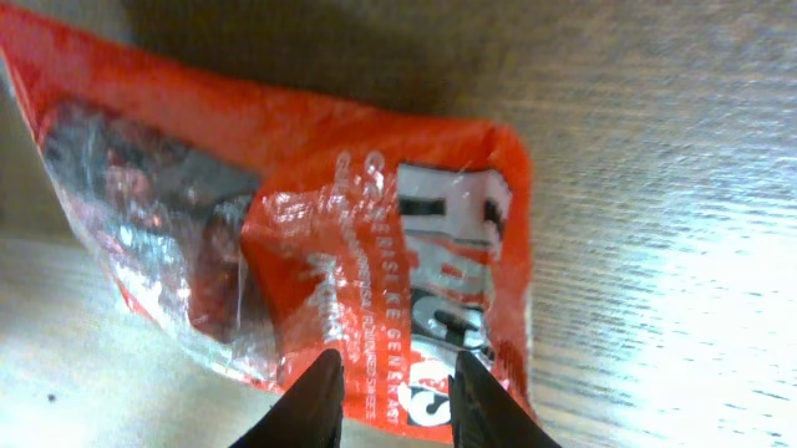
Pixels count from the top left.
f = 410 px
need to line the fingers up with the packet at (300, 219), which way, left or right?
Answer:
Left.
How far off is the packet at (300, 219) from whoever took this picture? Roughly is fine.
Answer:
Approx. 4 in.
